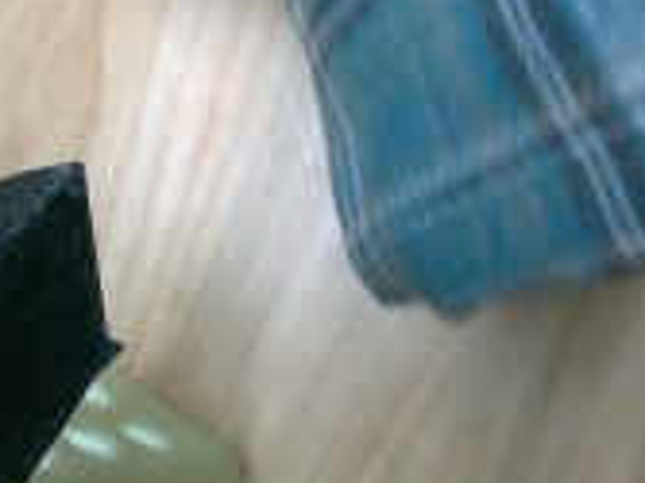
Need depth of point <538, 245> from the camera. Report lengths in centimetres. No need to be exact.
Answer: 9 centimetres
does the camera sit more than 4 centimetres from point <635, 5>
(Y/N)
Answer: Y
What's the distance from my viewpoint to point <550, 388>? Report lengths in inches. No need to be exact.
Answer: 6 inches
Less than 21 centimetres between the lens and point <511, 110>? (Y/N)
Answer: Y
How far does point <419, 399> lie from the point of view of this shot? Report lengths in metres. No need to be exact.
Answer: 0.16 metres
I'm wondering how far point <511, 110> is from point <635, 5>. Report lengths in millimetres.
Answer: 17 millimetres
